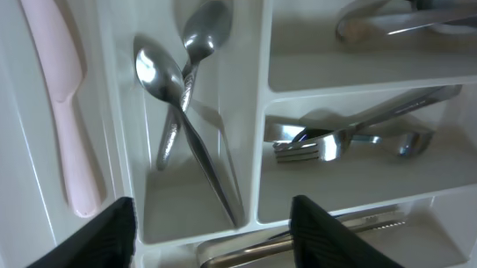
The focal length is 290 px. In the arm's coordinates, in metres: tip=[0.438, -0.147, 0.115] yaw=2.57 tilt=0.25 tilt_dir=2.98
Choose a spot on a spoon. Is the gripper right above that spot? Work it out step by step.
Spoon: at (209, 23)
Spot straight below the gripper: (176, 103)
Error right in the image ≈ 0.023 m
Error up in the image ≈ 0.054 m
Image right, in the arm's axes = (cos(yaw), sin(yaw)) = (cos(2.57), sin(2.57)) = (-0.841, 0.541)
Image up, in the arm's axes = (-sin(yaw), cos(yaw)) = (-0.541, -0.841)
Move = error right * image right + error up * image up = 0.023 * (-0.841, 0.541) + 0.054 * (-0.541, -0.841) = (-0.049, -0.033) m
New position = tip + move = (0.438, -0.147) + (-0.049, -0.033) = (0.389, -0.180) m
Distance to move = sqrt((-0.049)^2 + (-0.033)^2) = 0.059 m
Lined up (within 0.02 m)? 0.059 >= 0.02, so no
